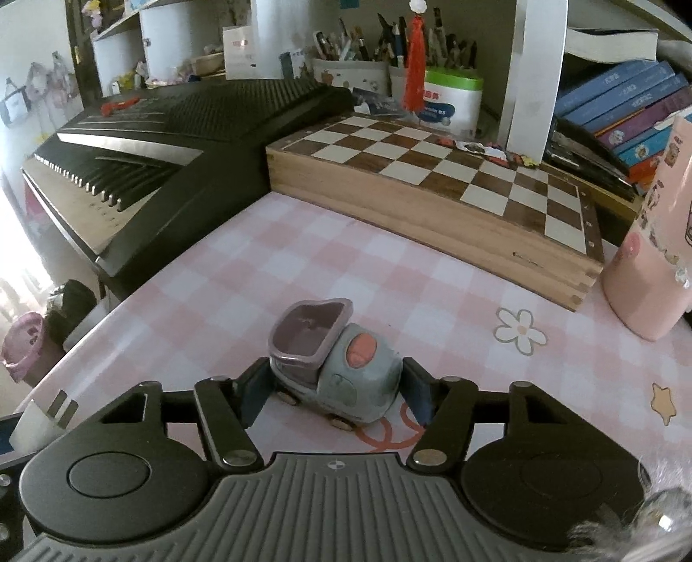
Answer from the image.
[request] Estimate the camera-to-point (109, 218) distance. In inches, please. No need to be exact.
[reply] ~10 inches.
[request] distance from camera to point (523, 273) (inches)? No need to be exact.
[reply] ~8 inches.
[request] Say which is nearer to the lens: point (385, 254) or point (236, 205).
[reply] Point (385, 254).
